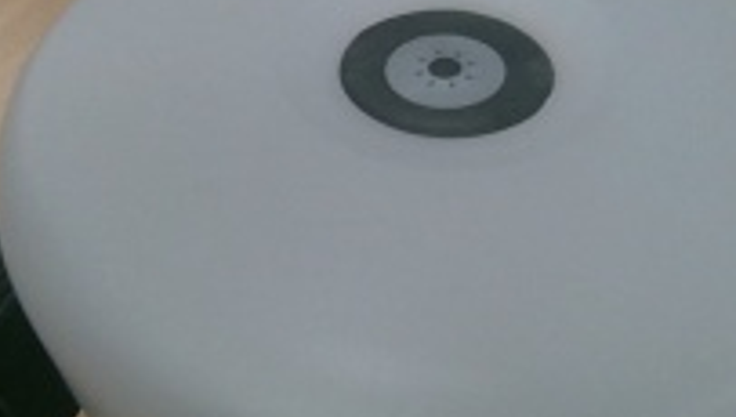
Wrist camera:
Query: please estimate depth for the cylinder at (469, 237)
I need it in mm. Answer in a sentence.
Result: The camera is 55 mm from the cylinder at (469, 237).
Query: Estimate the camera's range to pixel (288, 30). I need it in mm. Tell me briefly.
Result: 70 mm.
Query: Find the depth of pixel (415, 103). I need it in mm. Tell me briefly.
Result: 63 mm or so.
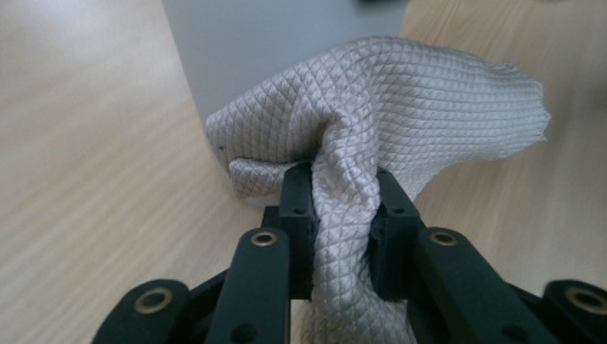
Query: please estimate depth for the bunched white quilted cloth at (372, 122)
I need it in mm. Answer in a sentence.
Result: The camera is 91 mm from the bunched white quilted cloth at (372, 122).
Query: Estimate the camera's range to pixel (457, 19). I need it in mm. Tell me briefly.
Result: 291 mm.
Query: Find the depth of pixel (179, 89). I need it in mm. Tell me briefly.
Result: 216 mm or so.
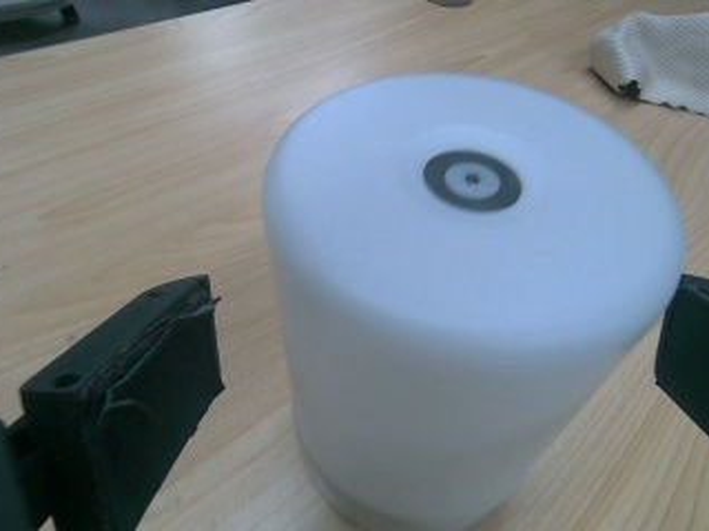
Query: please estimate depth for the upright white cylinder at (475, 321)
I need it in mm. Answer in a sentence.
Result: The camera is 77 mm from the upright white cylinder at (475, 321).
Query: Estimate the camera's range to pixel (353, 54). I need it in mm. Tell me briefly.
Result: 377 mm.
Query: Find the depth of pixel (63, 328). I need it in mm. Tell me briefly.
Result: 210 mm or so.
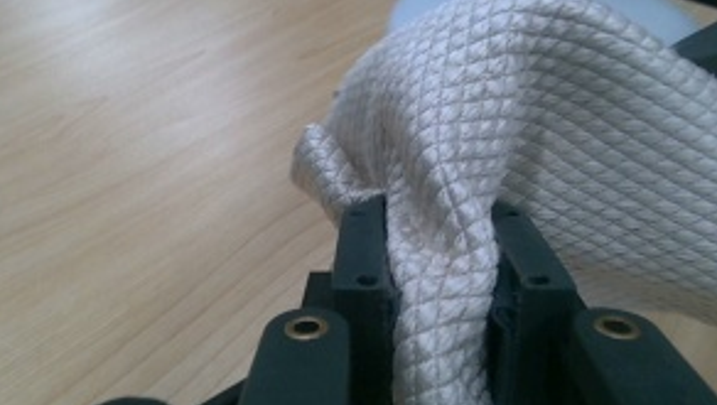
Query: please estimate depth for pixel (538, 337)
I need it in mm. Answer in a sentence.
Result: The camera is 76 mm from pixel (538, 337).
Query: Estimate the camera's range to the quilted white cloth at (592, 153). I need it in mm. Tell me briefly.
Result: 98 mm.
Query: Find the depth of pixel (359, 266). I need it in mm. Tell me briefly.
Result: 82 mm or so.
